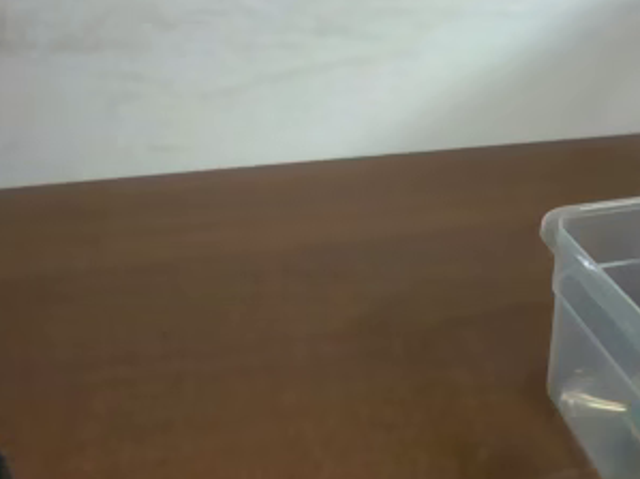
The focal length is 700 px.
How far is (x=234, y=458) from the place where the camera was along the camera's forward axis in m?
0.332

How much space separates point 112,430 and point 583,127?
51.2 centimetres

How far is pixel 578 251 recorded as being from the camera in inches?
11.58

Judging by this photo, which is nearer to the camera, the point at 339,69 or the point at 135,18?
the point at 135,18

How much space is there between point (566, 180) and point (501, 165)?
0.195 ft

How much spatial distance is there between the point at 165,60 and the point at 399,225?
0.239m

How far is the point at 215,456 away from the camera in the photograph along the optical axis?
1.096ft

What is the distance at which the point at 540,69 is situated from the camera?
0.625 m

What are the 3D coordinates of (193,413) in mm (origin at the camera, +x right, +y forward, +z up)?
(-64, 360, -89)

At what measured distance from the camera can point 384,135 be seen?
0.637 meters

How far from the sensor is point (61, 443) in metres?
0.346

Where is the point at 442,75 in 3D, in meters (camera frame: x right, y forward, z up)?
(0.110, 0.617, 0.146)

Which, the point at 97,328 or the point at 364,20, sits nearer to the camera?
the point at 97,328

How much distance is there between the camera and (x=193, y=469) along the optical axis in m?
0.327

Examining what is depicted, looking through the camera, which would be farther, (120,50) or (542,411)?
(120,50)

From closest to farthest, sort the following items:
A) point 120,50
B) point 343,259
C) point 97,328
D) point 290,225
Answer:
point 97,328 < point 343,259 < point 290,225 < point 120,50

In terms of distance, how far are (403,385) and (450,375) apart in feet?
0.091

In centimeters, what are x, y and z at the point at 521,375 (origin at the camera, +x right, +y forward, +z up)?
(10.9, 37.1, -7.4)

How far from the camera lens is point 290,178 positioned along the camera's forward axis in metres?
0.609

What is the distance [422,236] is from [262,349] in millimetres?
165

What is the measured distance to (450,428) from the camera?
33.9 cm

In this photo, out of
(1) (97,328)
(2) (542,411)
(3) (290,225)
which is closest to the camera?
(2) (542,411)
